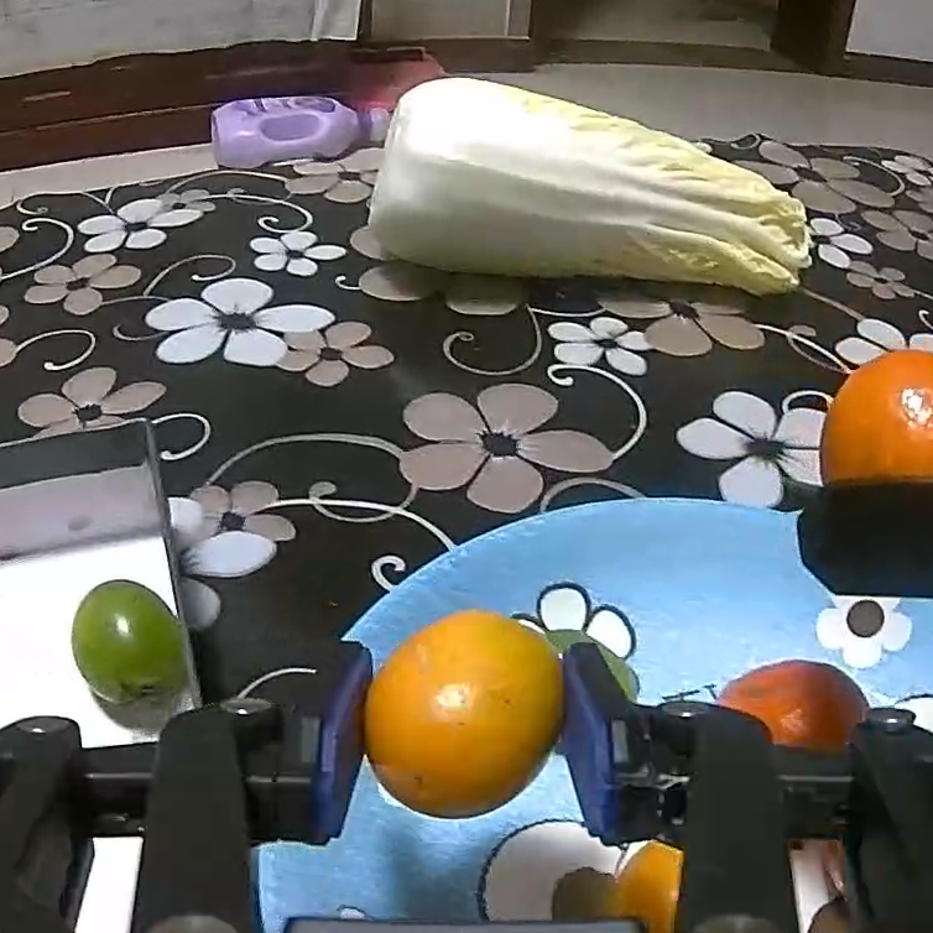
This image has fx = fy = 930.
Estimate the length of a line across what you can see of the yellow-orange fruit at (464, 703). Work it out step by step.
Actual span ≈ 3.2 cm
Edge pixels: (464, 611), (464, 817)
Span in pixels = 817 − 611 = 206 px
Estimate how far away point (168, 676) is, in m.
0.217
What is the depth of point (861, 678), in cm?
23.7
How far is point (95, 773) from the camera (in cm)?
8.9
